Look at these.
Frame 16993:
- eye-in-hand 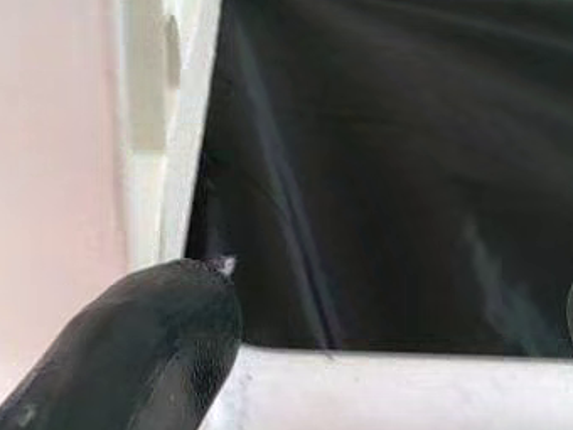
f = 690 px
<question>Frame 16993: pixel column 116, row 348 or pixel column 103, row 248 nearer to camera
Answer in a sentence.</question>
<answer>The nearer one is pixel column 116, row 348.</answer>
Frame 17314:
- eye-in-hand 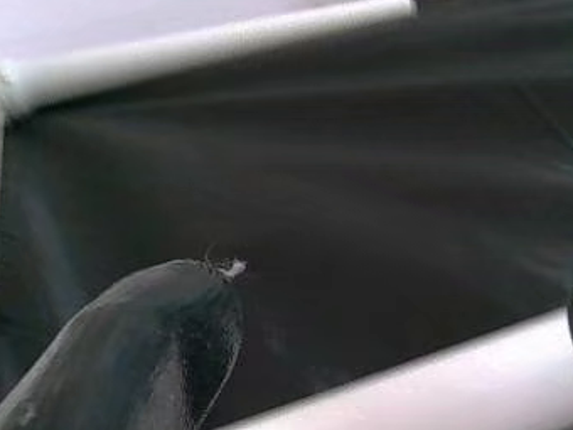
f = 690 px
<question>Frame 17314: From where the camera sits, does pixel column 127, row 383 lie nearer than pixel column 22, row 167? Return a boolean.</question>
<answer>True</answer>
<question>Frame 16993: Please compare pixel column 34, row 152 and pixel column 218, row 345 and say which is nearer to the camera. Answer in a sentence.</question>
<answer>Pixel column 218, row 345 is closer.</answer>
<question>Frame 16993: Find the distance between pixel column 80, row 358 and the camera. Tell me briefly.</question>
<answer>6.8 cm from the camera.</answer>
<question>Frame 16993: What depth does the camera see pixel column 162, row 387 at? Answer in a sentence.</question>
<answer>The camera is 7.1 cm from pixel column 162, row 387.</answer>
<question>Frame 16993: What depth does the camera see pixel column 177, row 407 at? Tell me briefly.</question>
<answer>Somewhere near 7.6 cm.</answer>
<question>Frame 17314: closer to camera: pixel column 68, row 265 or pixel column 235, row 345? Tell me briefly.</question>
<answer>Closer: pixel column 235, row 345</answer>
